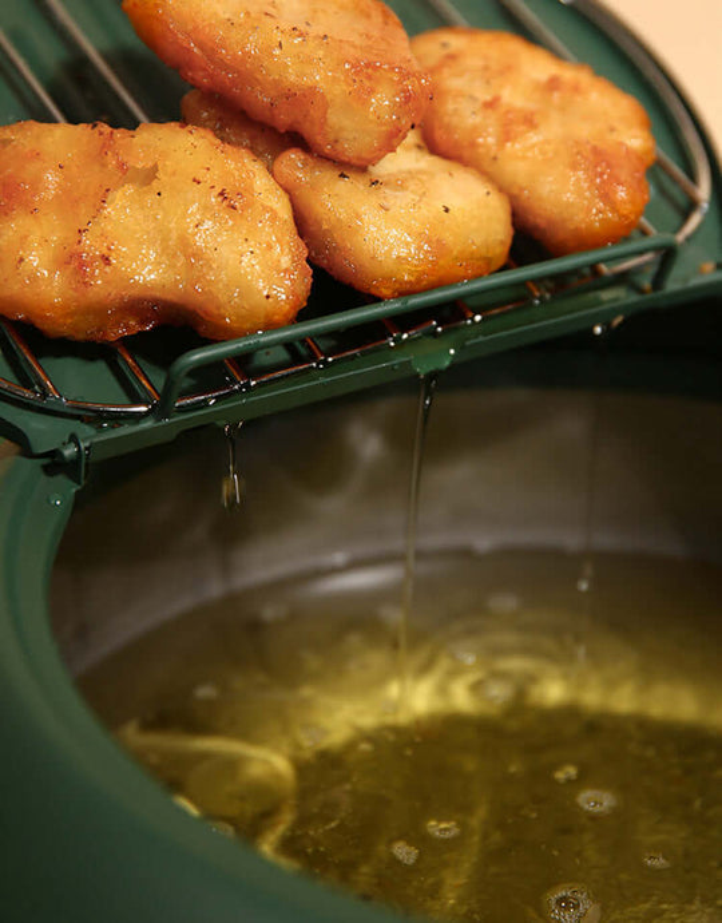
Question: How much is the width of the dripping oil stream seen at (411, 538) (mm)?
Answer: 2 millimeters

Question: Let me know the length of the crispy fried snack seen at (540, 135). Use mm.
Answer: 54 millimeters

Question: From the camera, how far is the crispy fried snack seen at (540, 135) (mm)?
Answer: 338 millimeters

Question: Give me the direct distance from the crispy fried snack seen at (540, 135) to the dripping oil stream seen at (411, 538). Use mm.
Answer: 89 millimeters

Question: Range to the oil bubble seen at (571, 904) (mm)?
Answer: 321 millimeters

